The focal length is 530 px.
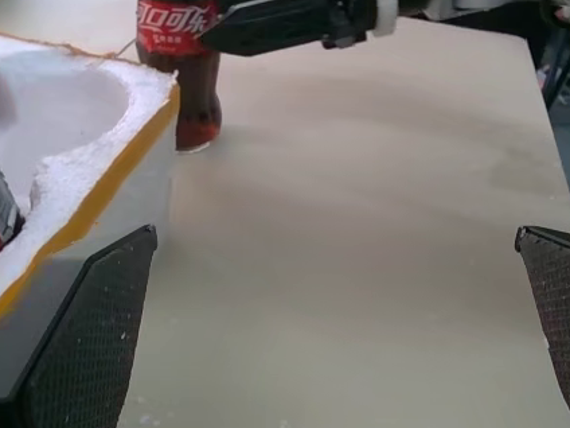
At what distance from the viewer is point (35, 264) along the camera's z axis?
0.548ft

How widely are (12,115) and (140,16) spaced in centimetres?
10.6

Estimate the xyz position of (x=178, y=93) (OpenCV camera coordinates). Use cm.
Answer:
(-5.2, -5.8, 25.6)

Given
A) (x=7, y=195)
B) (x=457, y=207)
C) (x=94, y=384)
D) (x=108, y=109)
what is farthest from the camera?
(x=457, y=207)

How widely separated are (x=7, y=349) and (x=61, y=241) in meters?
0.12

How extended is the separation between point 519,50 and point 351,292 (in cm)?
43.7

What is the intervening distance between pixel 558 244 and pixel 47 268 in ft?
0.26

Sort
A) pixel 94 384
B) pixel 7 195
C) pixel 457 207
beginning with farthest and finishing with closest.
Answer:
pixel 457 207
pixel 7 195
pixel 94 384

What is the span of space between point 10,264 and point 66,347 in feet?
0.37

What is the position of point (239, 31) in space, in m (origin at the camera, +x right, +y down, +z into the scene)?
(-0.025, -0.102, 0.296)

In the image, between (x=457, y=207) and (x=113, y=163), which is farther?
(x=457, y=207)

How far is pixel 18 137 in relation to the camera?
10.08 inches

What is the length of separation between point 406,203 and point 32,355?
32.0cm

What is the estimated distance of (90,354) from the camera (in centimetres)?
7.3

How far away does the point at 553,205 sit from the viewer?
376 mm

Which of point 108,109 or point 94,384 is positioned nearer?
point 94,384

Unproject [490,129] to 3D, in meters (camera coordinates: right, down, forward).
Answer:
(0.174, -0.072, 0.450)

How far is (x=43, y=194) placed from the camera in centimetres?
19.1

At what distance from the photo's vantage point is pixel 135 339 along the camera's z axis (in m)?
0.09

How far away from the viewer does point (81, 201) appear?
18.9 cm

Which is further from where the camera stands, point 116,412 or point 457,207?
point 457,207

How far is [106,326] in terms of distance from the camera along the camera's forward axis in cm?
7.8

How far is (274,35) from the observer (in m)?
0.30
